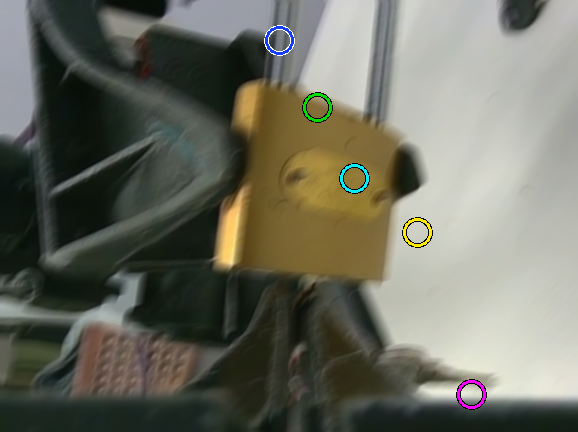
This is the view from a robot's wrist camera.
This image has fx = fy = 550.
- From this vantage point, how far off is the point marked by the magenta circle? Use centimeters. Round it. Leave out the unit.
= 29
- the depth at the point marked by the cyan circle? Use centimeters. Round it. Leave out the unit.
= 15
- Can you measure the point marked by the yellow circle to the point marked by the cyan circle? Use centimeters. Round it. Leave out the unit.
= 23
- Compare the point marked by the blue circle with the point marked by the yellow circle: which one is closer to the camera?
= point marked by the blue circle
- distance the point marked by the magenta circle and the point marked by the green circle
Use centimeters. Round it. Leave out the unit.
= 22
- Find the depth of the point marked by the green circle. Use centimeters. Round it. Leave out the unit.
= 14
